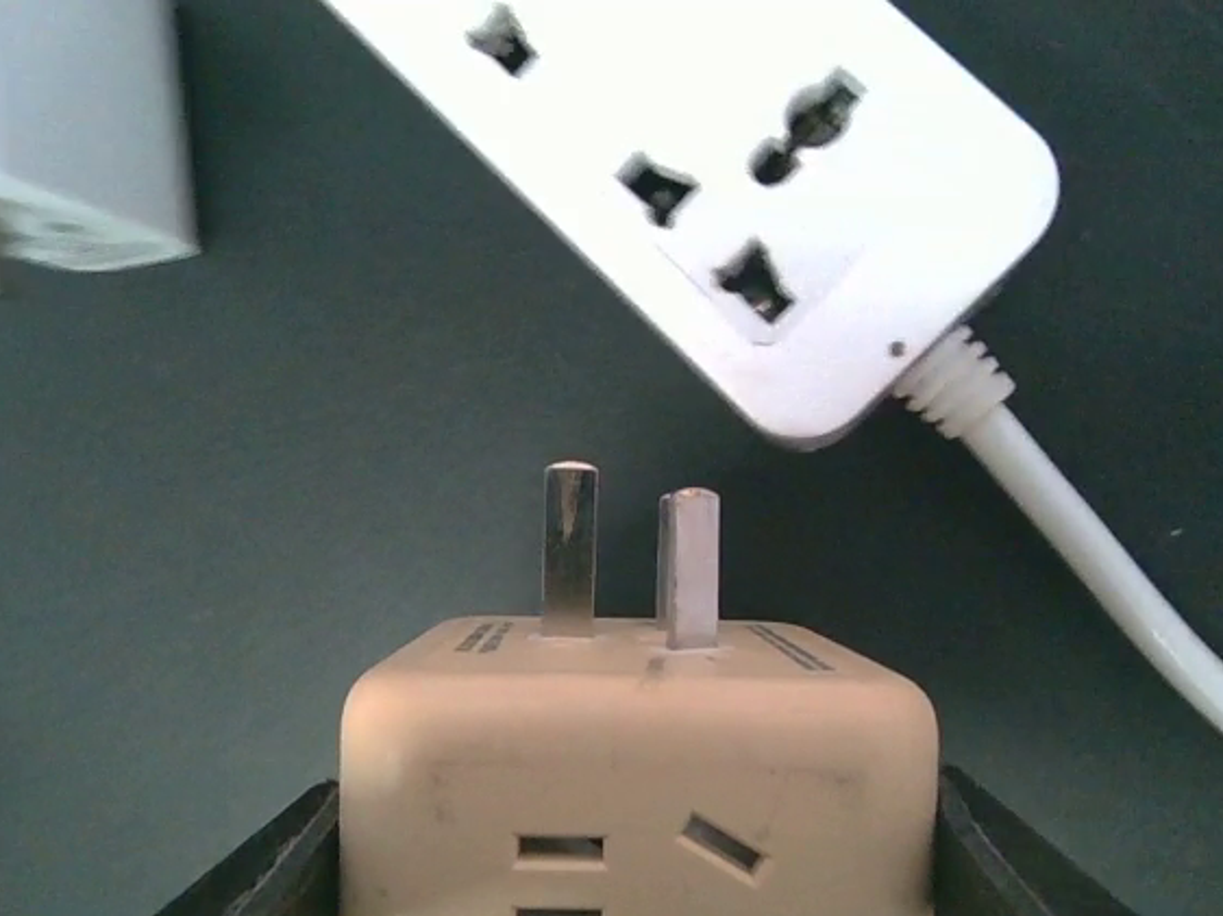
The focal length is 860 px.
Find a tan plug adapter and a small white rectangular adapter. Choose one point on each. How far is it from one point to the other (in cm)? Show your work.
Tan plug adapter: pixel (629, 832), depth ≈ 7.9 cm
Small white rectangular adapter: pixel (51, 103), depth ≈ 12.8 cm
Offset across the image ≈ 12.7 cm
Depth offset = 12.8 - 7.9 = 4.9 cm
Total distance = sqrt(offset across the image^2 + depth offset^2) = sqrt(12.7^2 + 4.9^2) = 13.6 cm
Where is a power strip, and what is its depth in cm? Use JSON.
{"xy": [795, 186], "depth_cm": 11.1}
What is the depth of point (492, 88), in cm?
12.1
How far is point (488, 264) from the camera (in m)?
0.153
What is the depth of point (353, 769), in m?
0.081
